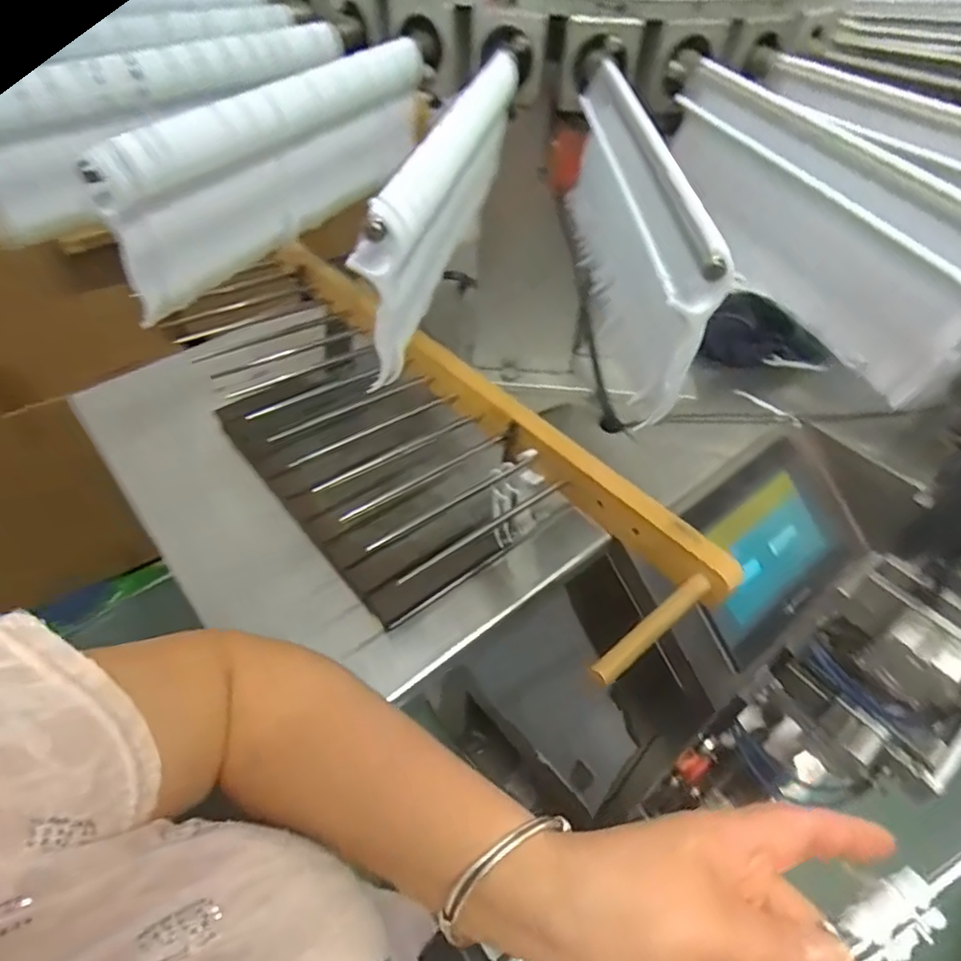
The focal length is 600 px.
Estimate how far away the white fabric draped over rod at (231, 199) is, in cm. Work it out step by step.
Edge pixels: (96, 206), (424, 68)
True span ~ 18.4 cm
Apparent span = sqrt((424 - 96)**2 + (206 - 68)**2) = 356 px
Depth = focal length * true span / apparent span = 600 * 18.4 / 356 = 31.0 cm
